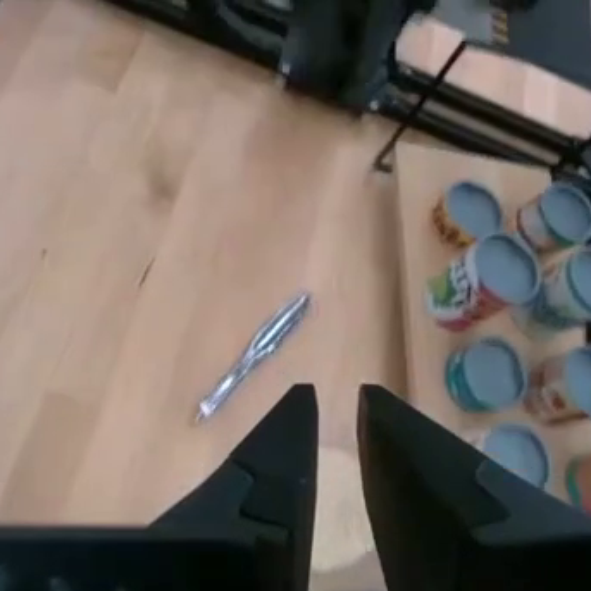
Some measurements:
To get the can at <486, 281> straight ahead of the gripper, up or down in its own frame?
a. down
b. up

a.

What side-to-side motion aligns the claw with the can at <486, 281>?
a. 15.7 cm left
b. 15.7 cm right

b.

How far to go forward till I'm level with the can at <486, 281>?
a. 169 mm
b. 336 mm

b.

